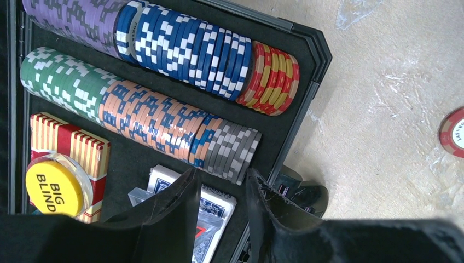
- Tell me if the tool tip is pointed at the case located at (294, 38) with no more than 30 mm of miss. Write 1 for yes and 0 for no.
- 0
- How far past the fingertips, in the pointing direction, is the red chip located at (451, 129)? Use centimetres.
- 3.6 cm along the approach axis.
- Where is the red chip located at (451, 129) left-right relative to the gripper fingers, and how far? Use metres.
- For the red chip located at (451, 129): 0.166 m to the right.
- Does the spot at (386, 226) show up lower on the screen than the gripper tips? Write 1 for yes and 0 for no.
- 1.
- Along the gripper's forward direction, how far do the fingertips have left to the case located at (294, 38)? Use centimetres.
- Approx. 4.9 cm.
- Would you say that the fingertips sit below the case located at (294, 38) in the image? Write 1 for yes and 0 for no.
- 1.
